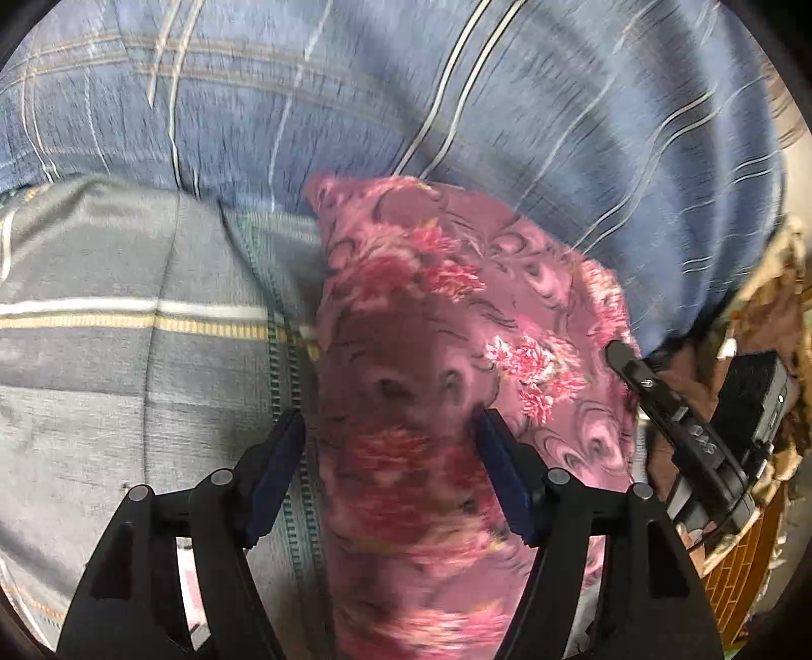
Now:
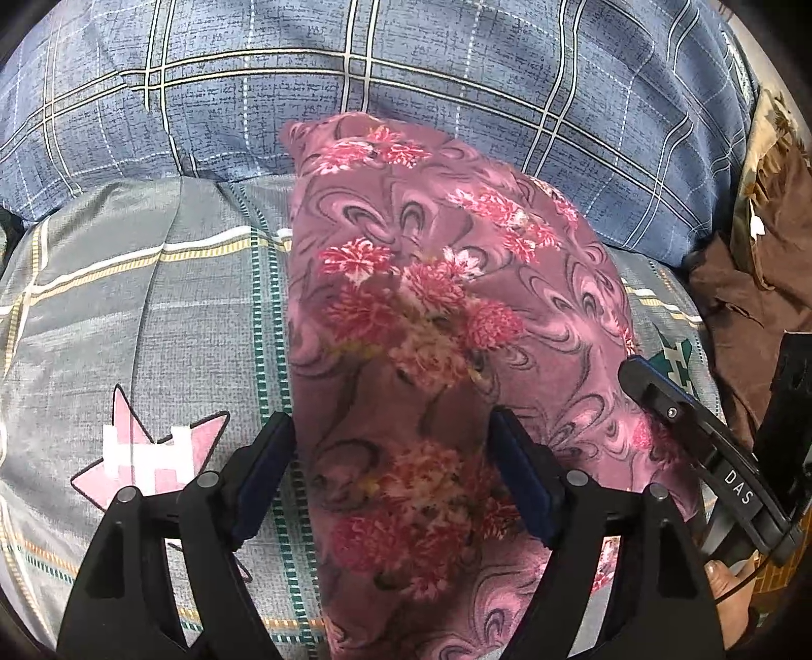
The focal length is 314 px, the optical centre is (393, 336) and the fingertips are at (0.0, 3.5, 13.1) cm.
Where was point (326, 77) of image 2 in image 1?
[392, 134]
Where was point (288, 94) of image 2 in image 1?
[337, 138]
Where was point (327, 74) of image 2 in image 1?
[394, 130]
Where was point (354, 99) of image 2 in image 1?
[413, 166]
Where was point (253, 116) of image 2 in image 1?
[286, 150]
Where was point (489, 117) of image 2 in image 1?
[541, 222]
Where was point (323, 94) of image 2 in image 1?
[380, 151]
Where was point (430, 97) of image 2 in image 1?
[492, 193]
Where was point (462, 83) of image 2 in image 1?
[528, 186]
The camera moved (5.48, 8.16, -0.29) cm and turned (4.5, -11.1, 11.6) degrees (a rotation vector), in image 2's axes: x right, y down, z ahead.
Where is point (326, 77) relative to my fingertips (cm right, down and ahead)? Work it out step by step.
Match in image 1: (392, 134)
Lens distortion: too large to triangulate
Depth ≈ 16.5 cm
Right of the camera ≈ -4.8 cm
Down from the camera ≈ -18.6 cm
Offset = (right, down, depth) - fingertips = (-4.8, -18.6, 16.5) - (0.0, 3.5, 13.1) = (-4.8, -22.1, 3.4) cm
Between the fingers? no
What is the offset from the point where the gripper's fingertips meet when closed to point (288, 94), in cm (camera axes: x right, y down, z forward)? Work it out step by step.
Match in image 1: (337, 138)
Lens distortion: too large to triangulate
Depth ≈ 17.0 cm
Right of the camera ≈ -7.8 cm
Down from the camera ≈ -17.8 cm
Offset = (right, down, depth) - fingertips = (-7.8, -17.8, 17.0) - (0.0, 3.5, 13.1) = (-7.8, -21.3, 3.9) cm
Between the fingers? no
